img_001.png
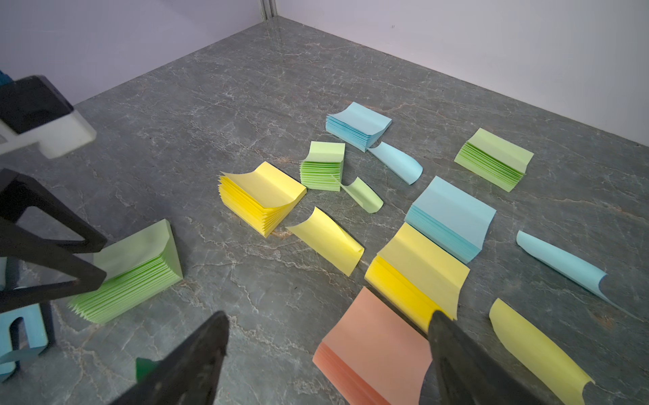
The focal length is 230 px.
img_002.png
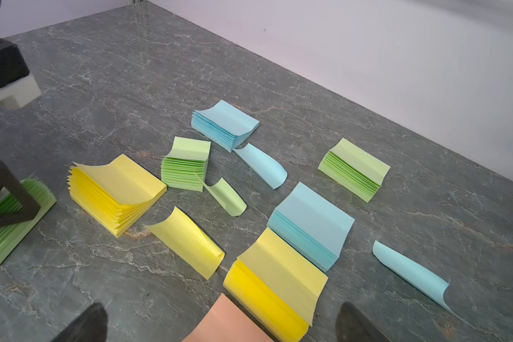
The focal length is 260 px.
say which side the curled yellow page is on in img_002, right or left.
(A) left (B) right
A

